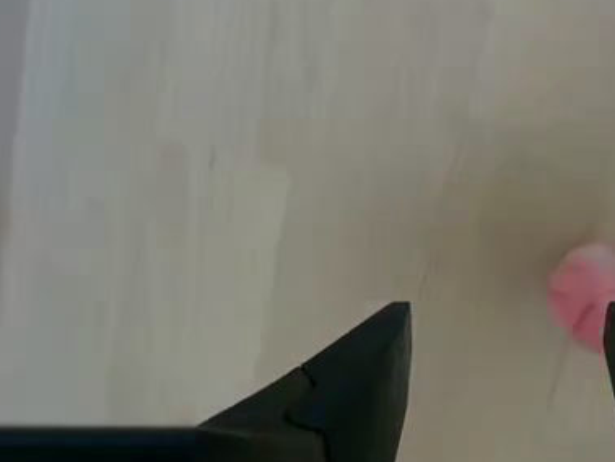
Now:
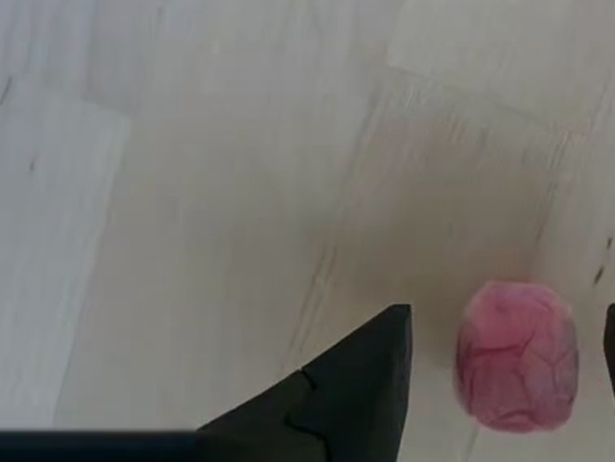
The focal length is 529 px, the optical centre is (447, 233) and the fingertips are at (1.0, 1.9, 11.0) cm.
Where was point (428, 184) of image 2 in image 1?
[507, 194]
